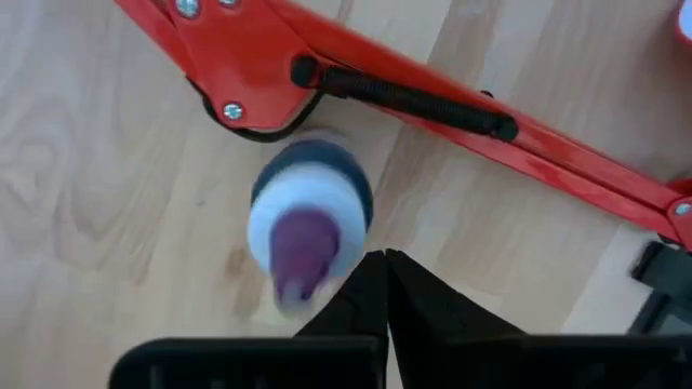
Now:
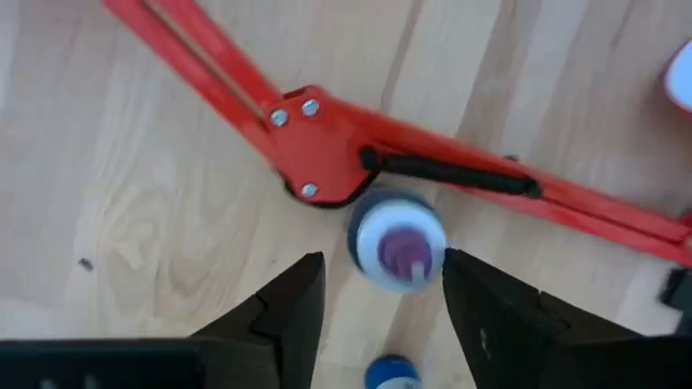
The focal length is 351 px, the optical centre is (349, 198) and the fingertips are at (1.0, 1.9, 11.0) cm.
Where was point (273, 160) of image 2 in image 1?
[184, 67]
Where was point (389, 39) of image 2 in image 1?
out of view
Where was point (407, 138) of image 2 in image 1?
[355, 51]
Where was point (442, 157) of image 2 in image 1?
[400, 79]
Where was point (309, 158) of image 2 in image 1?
[230, 66]
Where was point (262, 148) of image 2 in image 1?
[172, 52]
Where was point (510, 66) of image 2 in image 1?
out of view
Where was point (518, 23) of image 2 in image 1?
out of view
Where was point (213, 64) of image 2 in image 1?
out of view
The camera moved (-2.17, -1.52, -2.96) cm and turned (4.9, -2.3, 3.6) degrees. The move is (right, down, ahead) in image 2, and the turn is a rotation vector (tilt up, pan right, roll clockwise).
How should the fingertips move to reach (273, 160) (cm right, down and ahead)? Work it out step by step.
Same point in image 1: (184, 67)
Lens distortion: small
Corrected for the turn = (184, 67) rotated by (-4.9, 2.3, -3.6) degrees = (198, 112)
Parallax in x = 198 - 273 = -75 px
Pixels from centre = 198 - 349 = -151 px
Depth = (focal length * move right - pixels from centre * move ahead) / parallax = (351 * (-2.17) - (-151) * (-2.96)) / (-75) = (-761.67 - 446.96) / (-75) = -1208.63 / (-75) = 16.1 cm
Right of the camera = (x - centre x) * depth / focal length = (273 - 349) * 16.1 / 351 = -3.5 cm
Down from the camera = (y - centre y) * depth / focal length = (160 - 198) * 16.1 / 351 = -1.7 cm
Offset = (right, down, depth) - fingertips = (-3.5, -1.7, 16.1) - (1.0, 1.9, 11.0) = (-4.5, -3.6, 5.1) cm
Between the fingers? no
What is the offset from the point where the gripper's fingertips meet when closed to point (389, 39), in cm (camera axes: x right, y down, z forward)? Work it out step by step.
Same point in image 1: out of view, so can't triangulate
Depth by eye ~ 18.9 cm
Right of the camera = (x - centre x) * depth / focal length = (389 - 349) * 18.9 / 351 = 2.2 cm
Down from the camera = (y - centre y) * depth / focal length = (39 - 198) * 18.9 / 351 = -8.6 cm
Offset = (right, down, depth) - fingertips = (2.2, -8.6, 18.9) - (1.0, 1.9, 11.0) = (1.2, -10.5, 7.9) cm
Between the fingers? no
